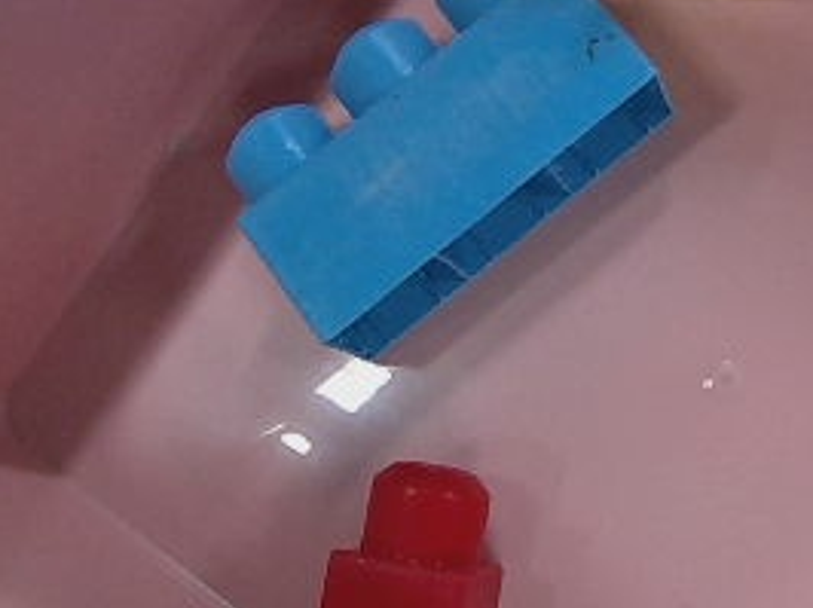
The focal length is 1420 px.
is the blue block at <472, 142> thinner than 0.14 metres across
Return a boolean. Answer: True
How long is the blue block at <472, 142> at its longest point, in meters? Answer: 0.095 metres.
